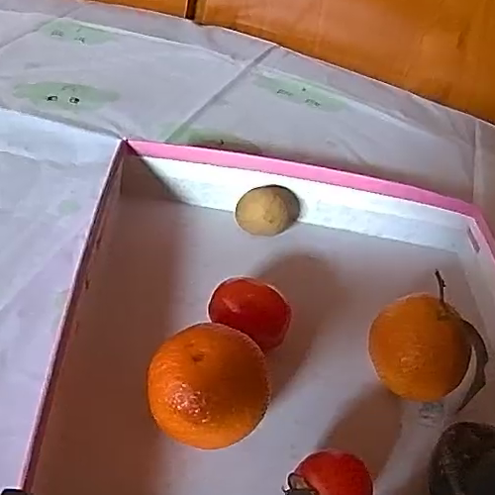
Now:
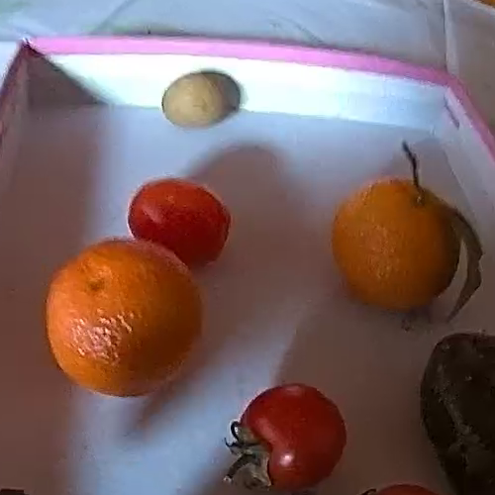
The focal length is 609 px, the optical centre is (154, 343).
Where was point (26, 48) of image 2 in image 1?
[125, 146]
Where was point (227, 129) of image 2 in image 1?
[289, 237]
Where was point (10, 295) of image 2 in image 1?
[108, 357]
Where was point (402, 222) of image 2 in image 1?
[428, 330]
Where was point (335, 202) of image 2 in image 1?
[374, 309]
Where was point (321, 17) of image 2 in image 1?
[369, 139]
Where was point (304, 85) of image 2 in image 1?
[354, 206]
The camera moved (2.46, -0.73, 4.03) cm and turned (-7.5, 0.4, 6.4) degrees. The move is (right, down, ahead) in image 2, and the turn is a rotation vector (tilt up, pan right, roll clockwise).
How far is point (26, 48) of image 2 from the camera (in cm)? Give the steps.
Match in image 1: (125, 146)
Lens distortion: too large to triangulate
Estimated depth ≈ 22.2 cm
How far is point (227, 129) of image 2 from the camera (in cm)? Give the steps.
Match in image 1: (289, 237)
Lens distortion: too large to triangulate
Estimated depth ≈ 23.4 cm
